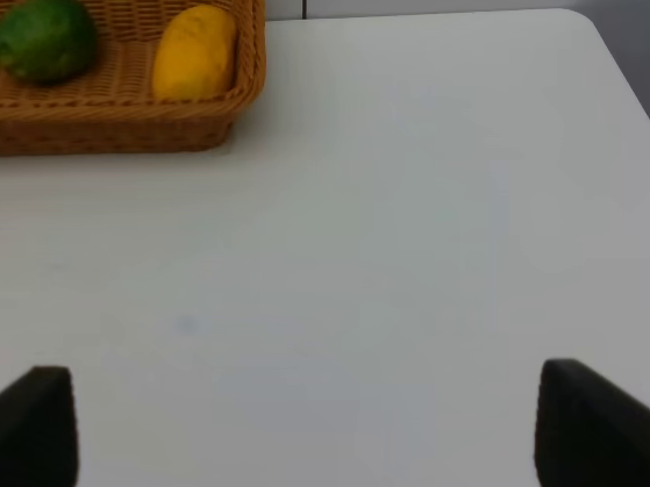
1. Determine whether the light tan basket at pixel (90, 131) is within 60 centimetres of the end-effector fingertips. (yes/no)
yes
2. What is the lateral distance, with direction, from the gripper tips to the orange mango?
7.1 centimetres to the left
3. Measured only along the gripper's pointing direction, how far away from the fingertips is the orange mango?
42.6 centimetres
